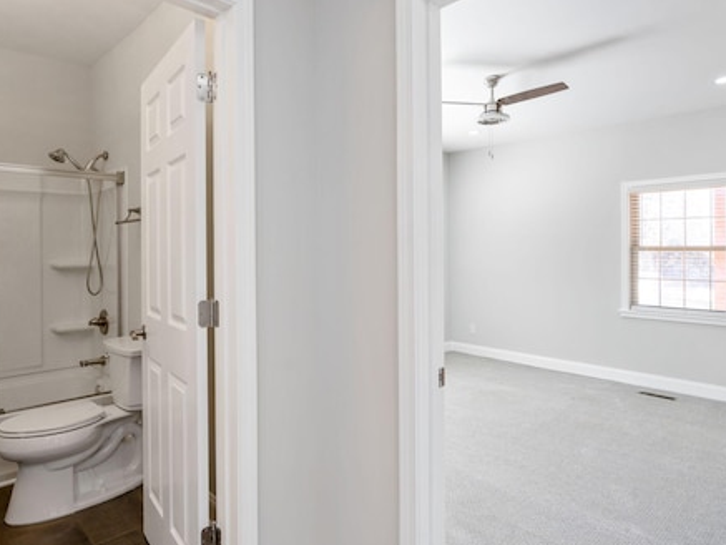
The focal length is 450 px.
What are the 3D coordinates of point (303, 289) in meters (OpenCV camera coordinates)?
(-0.23, 0.06, 1.70)

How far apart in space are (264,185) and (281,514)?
3.81 ft

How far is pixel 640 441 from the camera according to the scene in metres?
3.58

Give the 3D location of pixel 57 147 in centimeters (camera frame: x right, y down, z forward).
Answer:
(-233, -96, 327)

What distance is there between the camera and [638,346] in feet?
16.5

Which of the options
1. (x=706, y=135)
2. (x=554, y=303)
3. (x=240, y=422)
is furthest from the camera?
(x=554, y=303)

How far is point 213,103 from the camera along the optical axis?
154 cm

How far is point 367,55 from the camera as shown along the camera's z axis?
153cm

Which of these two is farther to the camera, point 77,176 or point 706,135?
point 706,135

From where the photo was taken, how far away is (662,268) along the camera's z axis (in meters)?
4.93

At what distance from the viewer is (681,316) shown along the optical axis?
15.6 ft

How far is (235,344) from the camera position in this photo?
150 cm

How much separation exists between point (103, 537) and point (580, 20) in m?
3.70

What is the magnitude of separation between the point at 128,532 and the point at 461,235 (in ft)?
17.2

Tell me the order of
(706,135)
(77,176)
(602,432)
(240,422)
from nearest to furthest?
(240,422) → (77,176) → (602,432) → (706,135)

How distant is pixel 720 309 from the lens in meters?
4.60

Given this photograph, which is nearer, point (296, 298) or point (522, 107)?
point (296, 298)

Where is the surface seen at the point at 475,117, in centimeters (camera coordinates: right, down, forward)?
(112, -157, 455)

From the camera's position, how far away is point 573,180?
5348 millimetres

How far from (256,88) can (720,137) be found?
4764mm

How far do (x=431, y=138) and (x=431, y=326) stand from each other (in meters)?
0.59

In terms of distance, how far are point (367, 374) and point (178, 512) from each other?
935 millimetres

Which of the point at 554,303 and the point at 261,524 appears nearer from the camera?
the point at 261,524
